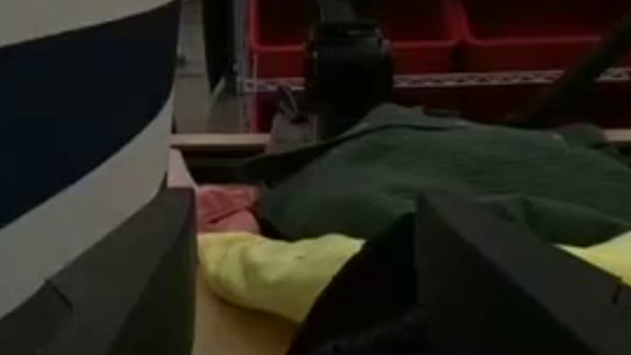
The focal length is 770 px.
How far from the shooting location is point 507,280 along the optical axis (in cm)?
8.2

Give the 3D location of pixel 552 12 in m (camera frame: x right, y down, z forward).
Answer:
(0.651, -0.460, 2.137)

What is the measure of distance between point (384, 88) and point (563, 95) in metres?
0.18

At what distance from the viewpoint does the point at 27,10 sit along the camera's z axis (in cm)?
18.8

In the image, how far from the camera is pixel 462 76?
1998 millimetres

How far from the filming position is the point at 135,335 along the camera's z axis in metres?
0.07

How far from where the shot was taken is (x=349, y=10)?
2.348 ft

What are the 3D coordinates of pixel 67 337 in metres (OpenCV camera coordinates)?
(-0.021, 0.013, 0.065)

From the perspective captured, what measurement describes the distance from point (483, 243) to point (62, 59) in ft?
0.49

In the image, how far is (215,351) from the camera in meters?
0.48

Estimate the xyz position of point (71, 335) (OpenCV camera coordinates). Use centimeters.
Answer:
(-2.1, 1.3, 6.5)

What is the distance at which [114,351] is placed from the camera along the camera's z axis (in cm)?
6.3

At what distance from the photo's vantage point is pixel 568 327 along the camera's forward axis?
7.2 cm

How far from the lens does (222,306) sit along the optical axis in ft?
1.73
